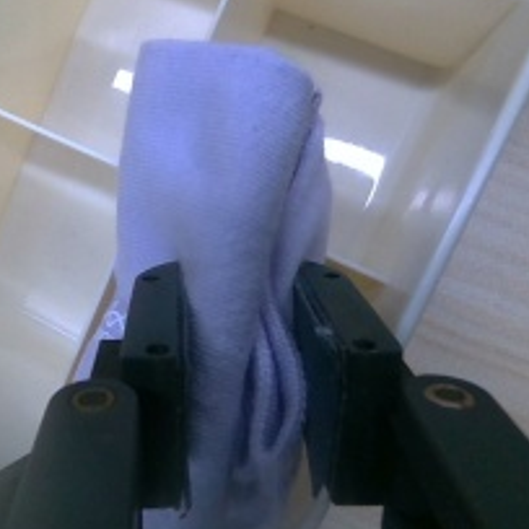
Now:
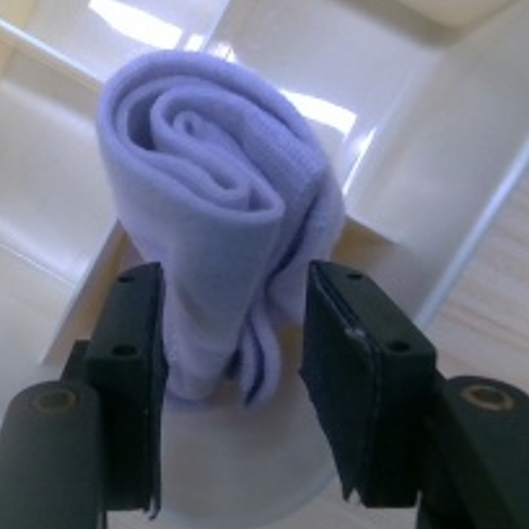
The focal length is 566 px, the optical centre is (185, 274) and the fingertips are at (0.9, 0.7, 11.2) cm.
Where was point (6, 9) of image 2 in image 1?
[18, 104]
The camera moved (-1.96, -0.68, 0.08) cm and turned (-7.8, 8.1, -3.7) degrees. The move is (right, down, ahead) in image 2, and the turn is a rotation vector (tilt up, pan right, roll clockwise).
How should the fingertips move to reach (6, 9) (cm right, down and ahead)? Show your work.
Same point in image 1: (18, 104)
Lens distortion: small
With the camera's turn undone = (18, 104) rotated by (7.8, -8.1, 3.7) degrees = (-70, -11)
Disparity in x = -70 - 6 = -76 px
Pixels from centre = -70 - 185 = -255 px
Depth = (focal length × move right - pixels from centre × move ahead) / disparity = (566 × (-1.96) - (-255) × 0.08) / (-76) = (-1109.36 - (-20.4)) / (-76) = -1088.96 / (-76) = 14.3 cm
Right of the camera = (x - centre x) × depth / focal length = (6 - 185) × 14.3 / 566 = -4.5 cm
Down from the camera = (y - centre y) × depth / focal length = (9 - 274) × 14.3 / 566 = -6.7 cm
Offset = (right, down, depth) - fingertips = (-4.5, -6.7, 14.3) - (0.9, 0.7, 11.2) = (-5.4, -7.4, 3.1) cm
Would the fingertips close on that exact spot? no
